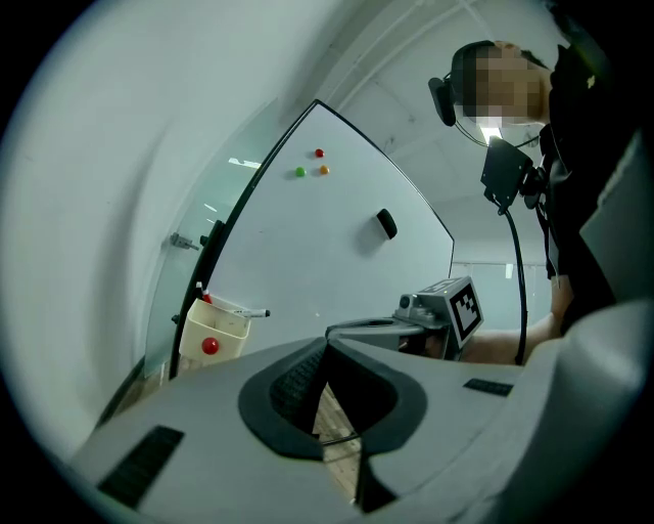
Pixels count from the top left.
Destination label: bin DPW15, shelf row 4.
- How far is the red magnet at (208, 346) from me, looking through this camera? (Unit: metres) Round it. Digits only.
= 0.21
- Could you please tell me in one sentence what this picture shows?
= A wide-angle view from a gripper shows a whiteboard in a white room, with a person wearing dark clothing and a headset off to the right.
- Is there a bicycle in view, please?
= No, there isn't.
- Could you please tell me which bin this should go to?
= Bin DPW15.
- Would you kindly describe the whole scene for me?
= The fisheye view looks past a grey gripper with black pads towards a tilted whiteboard holding a few coloured magnets, a black eraser and a pale container with markers. To the right, a person in dark clothing with a blurred face is near a grey device bearing a black-and-white square pattern. The walls and ceiling are white, and there is glass beside the board.
